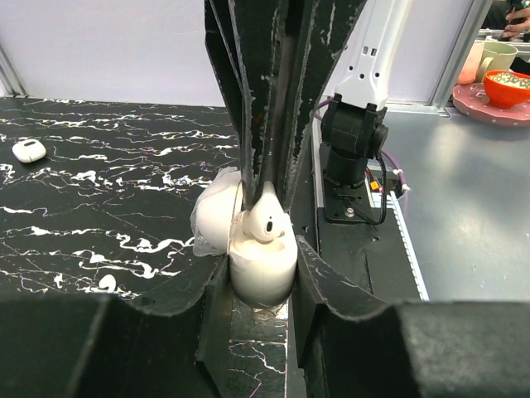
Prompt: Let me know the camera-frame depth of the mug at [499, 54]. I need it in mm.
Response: 756 mm

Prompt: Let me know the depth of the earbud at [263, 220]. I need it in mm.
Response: 109 mm

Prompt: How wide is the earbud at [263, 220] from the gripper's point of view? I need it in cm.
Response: 1.2 cm

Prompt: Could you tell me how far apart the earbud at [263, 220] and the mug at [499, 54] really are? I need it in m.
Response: 0.923 m

